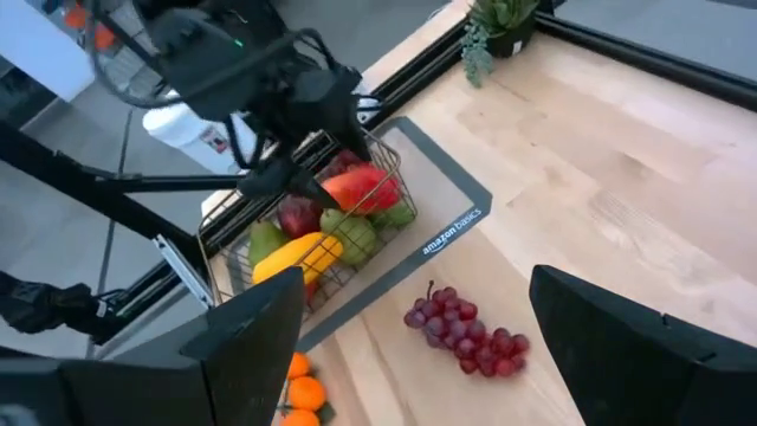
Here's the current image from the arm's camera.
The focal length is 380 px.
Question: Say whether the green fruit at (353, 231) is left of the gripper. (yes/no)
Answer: yes

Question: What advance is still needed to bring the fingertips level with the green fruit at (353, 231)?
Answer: Counting only the direction the gripper points, the green fruit at (353, 231) is ahead of the jaw tips by 366 mm.

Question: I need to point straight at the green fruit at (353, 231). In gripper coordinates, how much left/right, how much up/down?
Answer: The alignment correction needed for the green fruit at (353, 231) in the gripper's frame is 47 mm to the left and 140 mm down.

